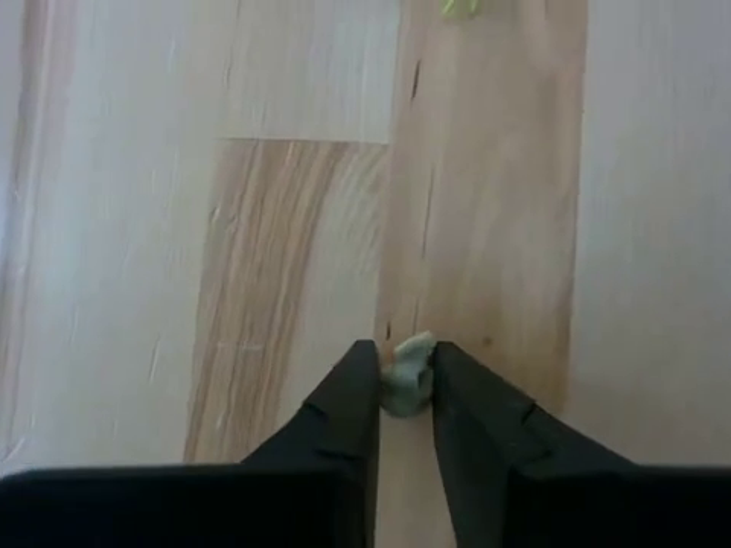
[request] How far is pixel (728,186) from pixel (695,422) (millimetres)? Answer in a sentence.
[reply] As the crow flies, pixel (728,186) to pixel (695,422) is 51 mm.
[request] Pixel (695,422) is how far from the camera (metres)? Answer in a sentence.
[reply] The z-distance from the camera to pixel (695,422) is 0.10 m.
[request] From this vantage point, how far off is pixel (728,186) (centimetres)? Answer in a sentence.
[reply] The distance from the camera to pixel (728,186) is 11 cm.
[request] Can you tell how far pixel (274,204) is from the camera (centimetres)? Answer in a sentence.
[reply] Pixel (274,204) appears at a camera distance of 12 cm.
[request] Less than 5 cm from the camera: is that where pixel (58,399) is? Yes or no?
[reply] No
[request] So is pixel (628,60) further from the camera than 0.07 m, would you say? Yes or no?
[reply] Yes
